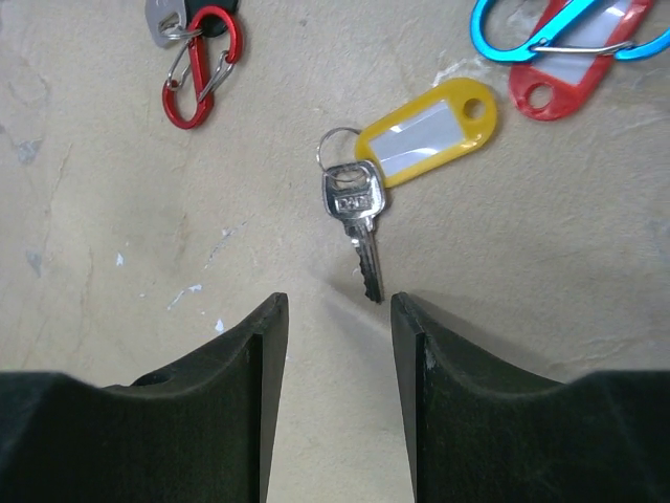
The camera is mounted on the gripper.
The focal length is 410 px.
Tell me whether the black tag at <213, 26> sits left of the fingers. yep
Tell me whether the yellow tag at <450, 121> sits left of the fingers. nope
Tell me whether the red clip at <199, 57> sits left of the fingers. yep
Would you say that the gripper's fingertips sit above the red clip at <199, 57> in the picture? nope
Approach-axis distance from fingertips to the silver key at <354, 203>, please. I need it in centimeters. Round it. 3
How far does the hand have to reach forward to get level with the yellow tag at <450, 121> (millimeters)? 29
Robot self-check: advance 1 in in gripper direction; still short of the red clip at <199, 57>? yep
